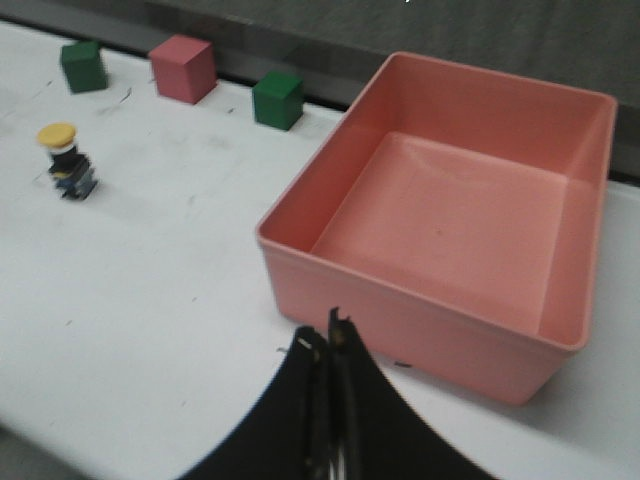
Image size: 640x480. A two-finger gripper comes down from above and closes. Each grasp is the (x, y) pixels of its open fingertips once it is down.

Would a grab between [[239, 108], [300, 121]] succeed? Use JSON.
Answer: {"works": true}

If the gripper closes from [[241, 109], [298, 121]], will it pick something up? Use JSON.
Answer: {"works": true}

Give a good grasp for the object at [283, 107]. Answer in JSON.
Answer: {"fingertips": [[248, 100], [300, 119]]}

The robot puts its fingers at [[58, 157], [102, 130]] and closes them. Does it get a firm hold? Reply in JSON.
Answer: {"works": false, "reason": "finger_hits_object"}

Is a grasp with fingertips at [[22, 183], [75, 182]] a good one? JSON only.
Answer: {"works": false, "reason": "misses"}

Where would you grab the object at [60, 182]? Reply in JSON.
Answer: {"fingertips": [[37, 166], [94, 147]]}

